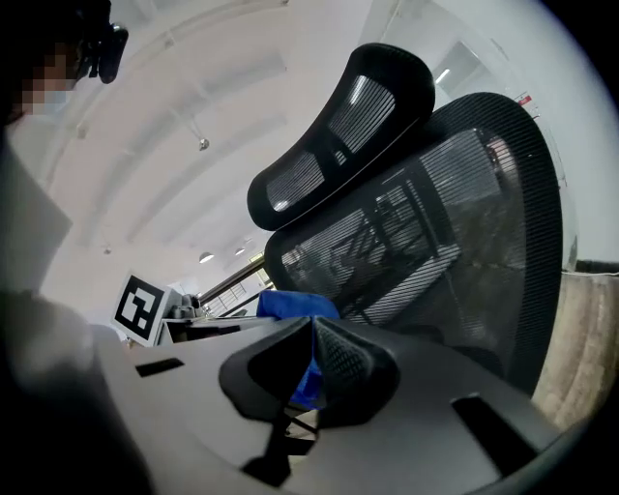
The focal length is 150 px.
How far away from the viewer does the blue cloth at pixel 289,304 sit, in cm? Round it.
The estimated depth of the blue cloth at pixel 289,304 from the camera is 17 cm.
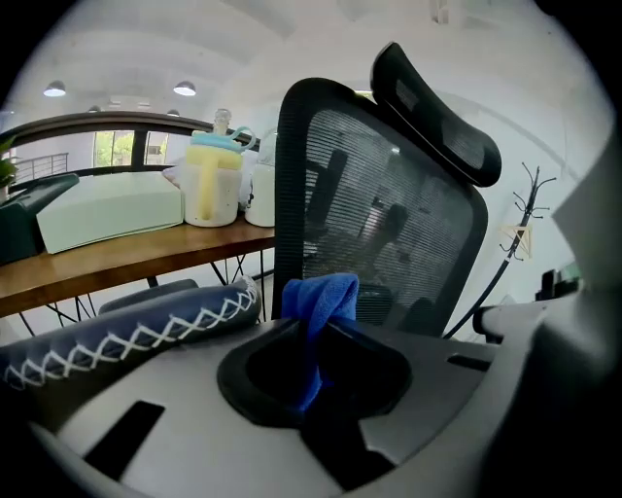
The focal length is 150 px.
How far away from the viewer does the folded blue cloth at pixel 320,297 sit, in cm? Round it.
The estimated depth of the folded blue cloth at pixel 320,297 from the camera is 10 cm.
